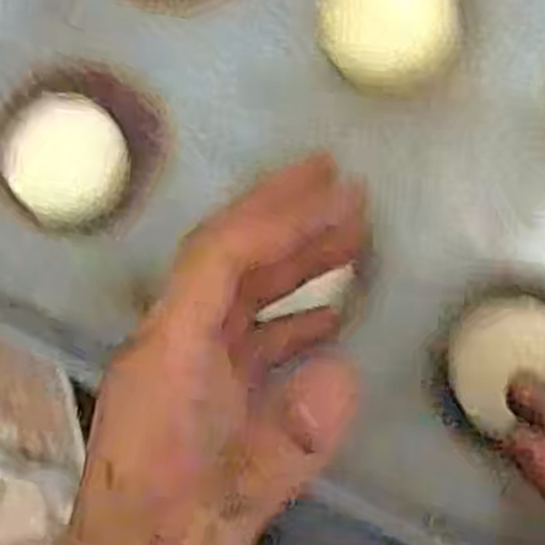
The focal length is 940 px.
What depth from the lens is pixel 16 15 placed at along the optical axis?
470mm

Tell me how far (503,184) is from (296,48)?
0.123 m

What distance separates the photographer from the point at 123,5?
0.470 m

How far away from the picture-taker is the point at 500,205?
433 millimetres

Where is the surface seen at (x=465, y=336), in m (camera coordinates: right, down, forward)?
(0.089, 0.029, 0.423)

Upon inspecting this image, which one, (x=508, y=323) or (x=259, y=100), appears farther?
(x=259, y=100)

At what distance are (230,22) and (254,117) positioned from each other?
4.8 cm

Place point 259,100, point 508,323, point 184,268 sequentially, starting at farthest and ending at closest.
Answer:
point 259,100, point 508,323, point 184,268

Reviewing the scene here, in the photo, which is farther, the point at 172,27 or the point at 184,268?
the point at 172,27

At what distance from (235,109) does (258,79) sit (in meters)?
0.019

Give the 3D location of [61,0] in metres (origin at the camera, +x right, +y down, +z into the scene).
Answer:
(-0.101, -0.131, 0.469)

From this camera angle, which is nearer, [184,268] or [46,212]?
[184,268]

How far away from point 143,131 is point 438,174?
14.4cm

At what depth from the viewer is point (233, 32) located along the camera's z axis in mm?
469

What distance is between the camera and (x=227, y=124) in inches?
18.34

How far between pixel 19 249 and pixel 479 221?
0.746 feet

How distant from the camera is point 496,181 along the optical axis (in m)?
0.434

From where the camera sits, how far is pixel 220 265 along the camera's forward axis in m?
0.273

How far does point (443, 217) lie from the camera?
0.442 metres

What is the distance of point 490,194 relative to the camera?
43.5 centimetres

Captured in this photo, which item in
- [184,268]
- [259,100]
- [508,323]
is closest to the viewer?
[184,268]

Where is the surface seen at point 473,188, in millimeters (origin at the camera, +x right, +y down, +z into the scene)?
(95, -40, 438)
